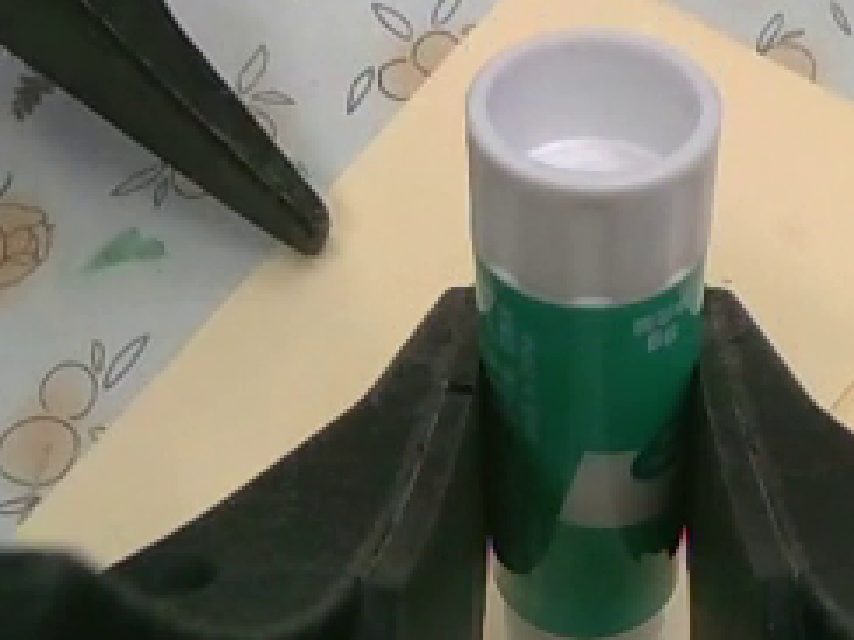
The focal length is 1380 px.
The true width of the glue stick @ column 593, row 127 is 1.8 cm.
The glue stick @ column 593, row 127 appears at a camera distance of 10.9 cm.
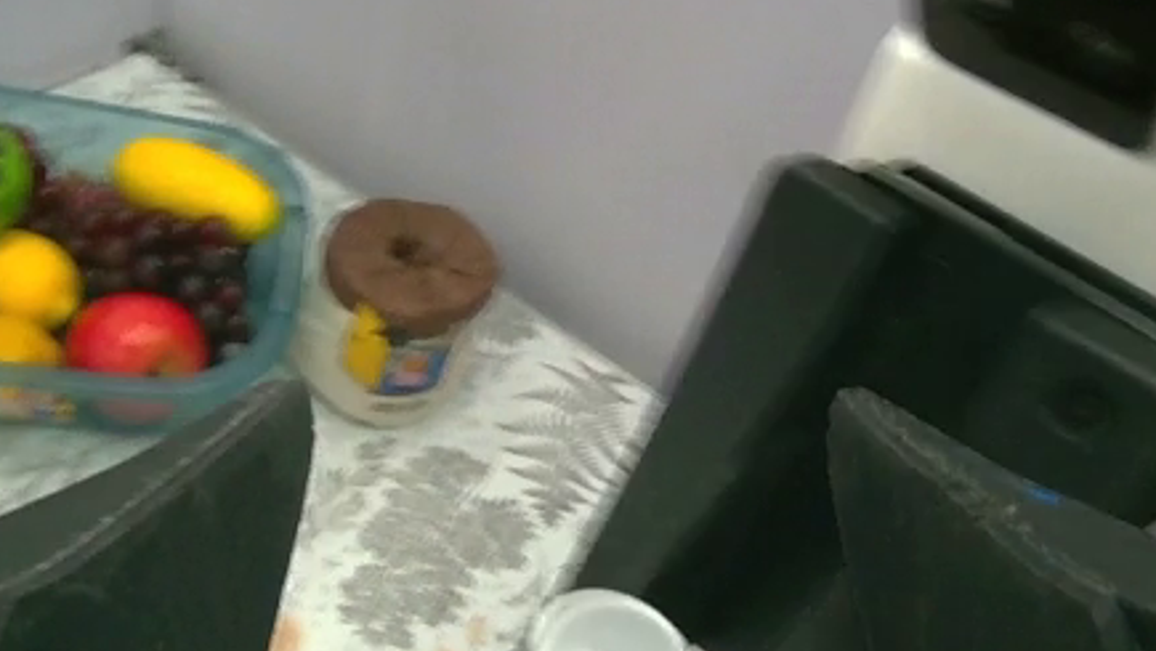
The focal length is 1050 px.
The true width of the brown lid @ column 413, row 261 is 10.7 cm.
The brown lid @ column 413, row 261 appears at a camera distance of 67.6 cm.
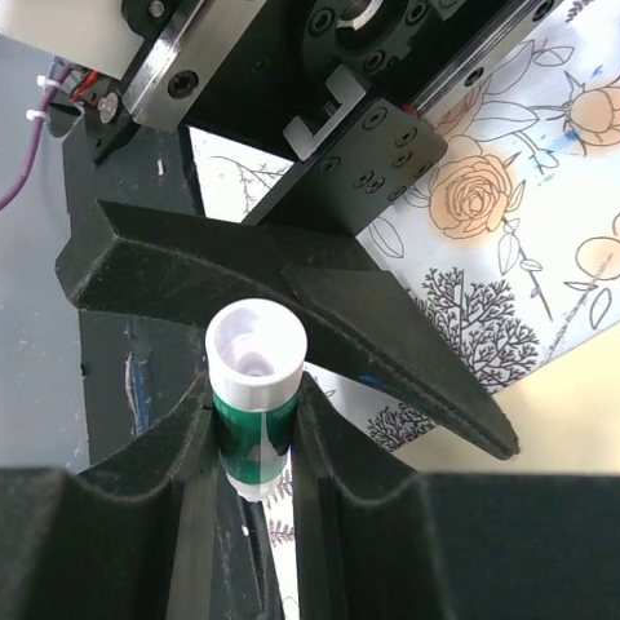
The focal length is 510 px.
The glue stick @ column 255, row 339 appears at a camera distance of 10.3 cm.
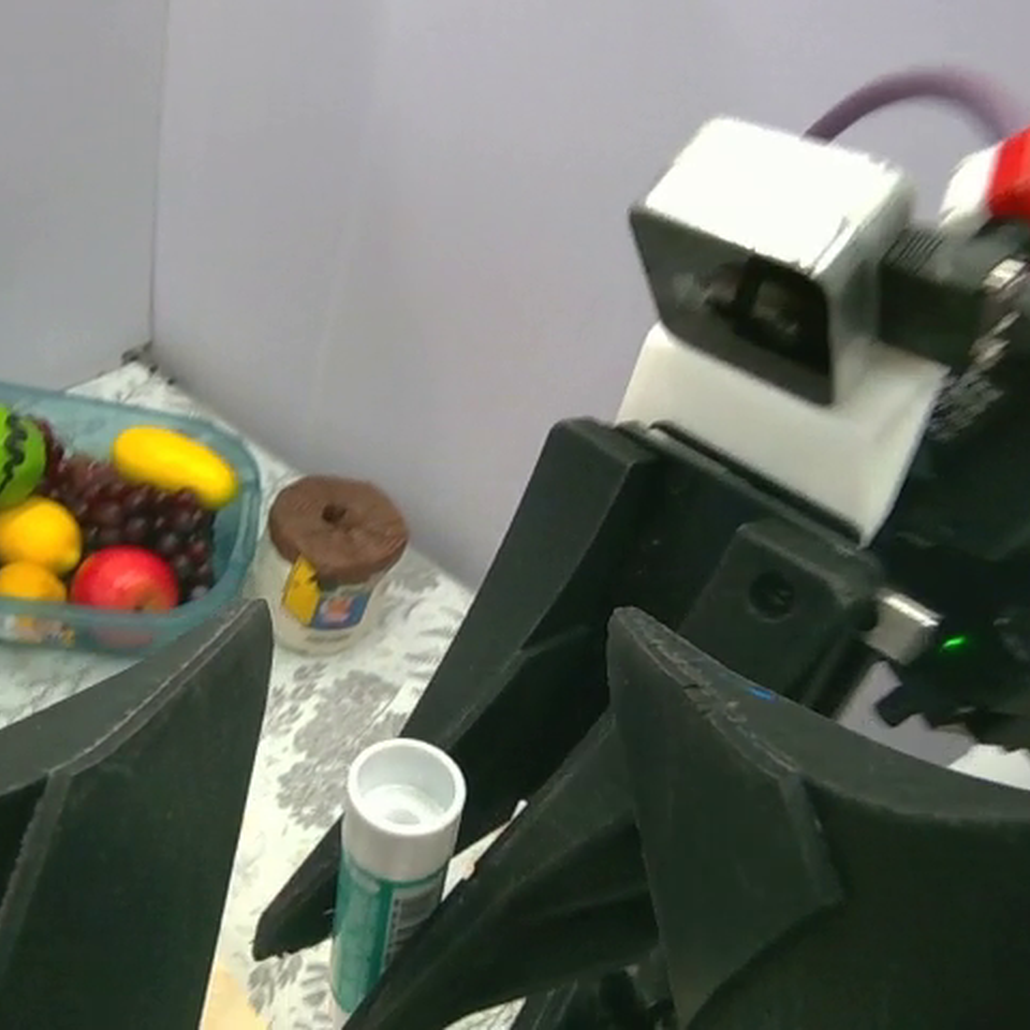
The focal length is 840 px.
The glue stick @ column 406, row 788 appears at a camera distance of 14.2 cm.
